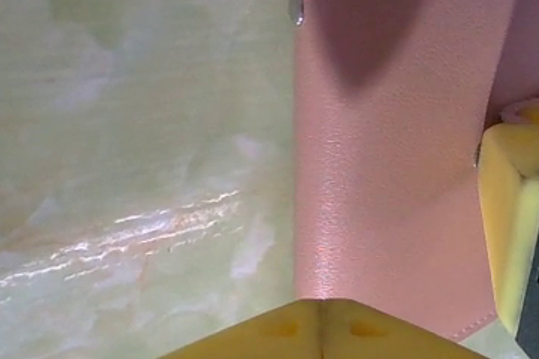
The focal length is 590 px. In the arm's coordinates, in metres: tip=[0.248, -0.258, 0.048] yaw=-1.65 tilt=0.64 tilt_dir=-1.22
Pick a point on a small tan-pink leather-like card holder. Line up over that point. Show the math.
Small tan-pink leather-like card holder: pixel (430, 17)
Spot straight below the gripper: (229, 215)
Offset right in the image ≈ 0.038 m
Offset up in the image ≈ 0.041 m
Image right, in the arm's axes = (cos(yaw), sin(yaw)) = (cos(-1.65), sin(-1.65)) = (-0.079, -0.997)
Image up, in the arm's axes = (-sin(yaw), cos(yaw)) = (0.997, -0.079)
Move = offset right · image right + offset up · image up = 0.038 · (-0.079, -0.997) + 0.041 · (0.997, -0.079) = (0.038, -0.041) m
New position = tip + move = (0.248, -0.258) + (0.038, -0.041) = (0.286, -0.299) m
Distance to move = √(0.038² + (-0.041)²) = 0.056 m
Lined up already (within 0.02 m)? 0.056 ≥ 0.02, so no
